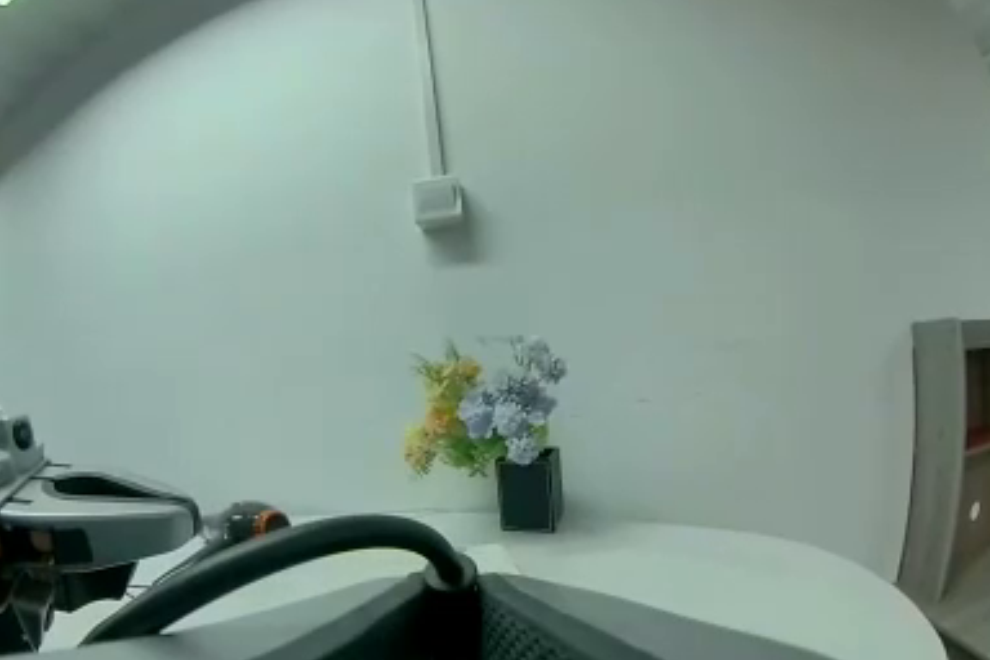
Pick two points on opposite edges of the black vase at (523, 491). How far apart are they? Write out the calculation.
Physical span ≈ 9.8 cm
Edges: (497, 493), (559, 489)
Span in the image = √((559 − 497)² + (493 − 489)²) = 62 px
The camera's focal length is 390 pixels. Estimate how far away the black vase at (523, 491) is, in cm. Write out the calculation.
Distance = focal length × physical span / span in the image = 390 × 9.8 / 62 = 61.6 cm
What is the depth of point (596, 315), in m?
0.69
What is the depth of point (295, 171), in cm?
78.3
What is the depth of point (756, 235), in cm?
63.3
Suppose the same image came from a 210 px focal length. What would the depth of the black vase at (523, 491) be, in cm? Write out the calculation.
Distance = focal length × physical span / span in the image = 210 × 9.8 / 62 = 33.2 cm
